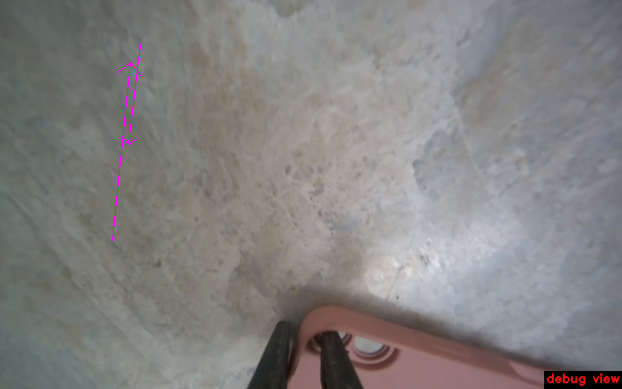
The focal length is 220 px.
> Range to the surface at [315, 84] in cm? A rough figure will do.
Roughly 7 centimetres.
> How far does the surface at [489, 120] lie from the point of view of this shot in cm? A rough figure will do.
Roughly 7 centimetres.
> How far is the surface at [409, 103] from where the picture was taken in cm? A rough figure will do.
Roughly 7 centimetres.
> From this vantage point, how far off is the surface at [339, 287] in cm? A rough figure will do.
Roughly 9 centimetres.
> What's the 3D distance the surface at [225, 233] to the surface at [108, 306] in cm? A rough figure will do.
Roughly 7 centimetres.
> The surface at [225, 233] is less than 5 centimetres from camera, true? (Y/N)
N.
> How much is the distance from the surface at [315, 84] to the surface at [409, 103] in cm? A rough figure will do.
Roughly 3 centimetres.
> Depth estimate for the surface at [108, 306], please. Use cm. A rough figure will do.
Roughly 10 centimetres.
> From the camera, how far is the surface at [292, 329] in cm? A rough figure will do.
Roughly 10 centimetres.
